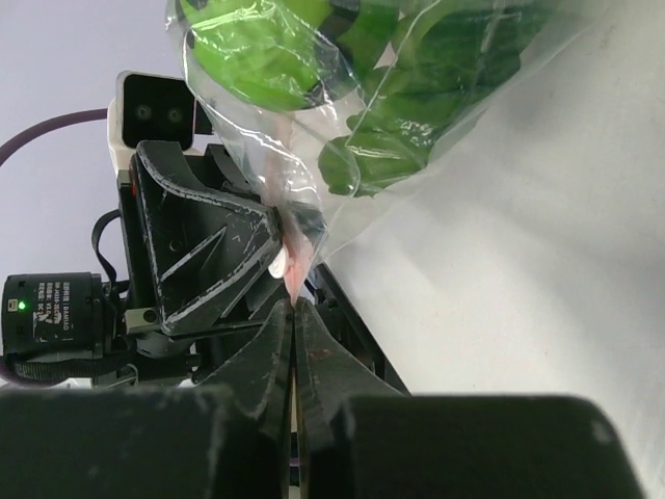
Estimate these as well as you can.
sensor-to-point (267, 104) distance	128 millimetres.
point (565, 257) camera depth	157 millimetres.
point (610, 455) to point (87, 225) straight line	766 millimetres.
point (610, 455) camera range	32 millimetres.
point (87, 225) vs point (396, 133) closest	Point (396, 133).
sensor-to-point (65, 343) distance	248 millimetres.
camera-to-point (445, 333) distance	251 millimetres.
